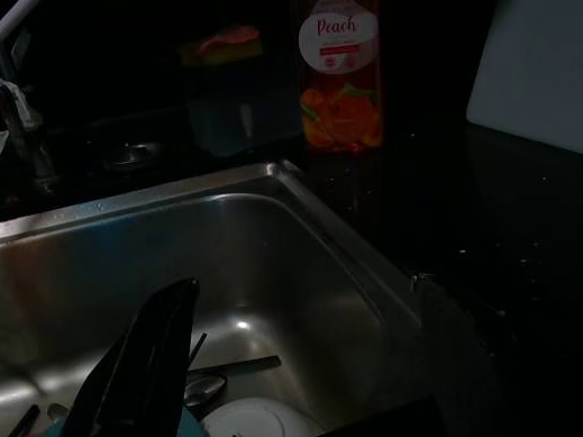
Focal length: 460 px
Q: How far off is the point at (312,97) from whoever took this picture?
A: approximately 48.2 cm
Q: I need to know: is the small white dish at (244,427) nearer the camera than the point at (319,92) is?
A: yes
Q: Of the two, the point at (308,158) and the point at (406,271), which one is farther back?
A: the point at (308,158)
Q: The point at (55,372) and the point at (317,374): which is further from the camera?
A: the point at (55,372)
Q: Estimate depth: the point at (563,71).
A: approximately 44.0 cm
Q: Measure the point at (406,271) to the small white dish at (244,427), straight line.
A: approximately 22.2 cm
